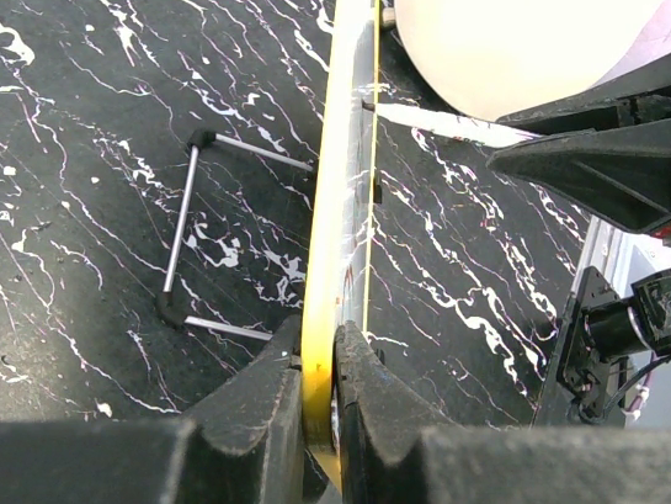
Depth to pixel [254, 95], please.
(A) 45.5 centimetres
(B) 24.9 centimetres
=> A
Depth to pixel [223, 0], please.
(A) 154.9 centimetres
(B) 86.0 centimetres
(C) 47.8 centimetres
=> C
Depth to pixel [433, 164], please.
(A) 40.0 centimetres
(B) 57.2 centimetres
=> B
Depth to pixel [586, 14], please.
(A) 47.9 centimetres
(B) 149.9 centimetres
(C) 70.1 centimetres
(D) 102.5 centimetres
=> A
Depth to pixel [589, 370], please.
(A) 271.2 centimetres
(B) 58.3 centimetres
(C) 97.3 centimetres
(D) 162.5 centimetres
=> B
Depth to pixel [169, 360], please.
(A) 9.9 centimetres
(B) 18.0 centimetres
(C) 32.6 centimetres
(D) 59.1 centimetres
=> C
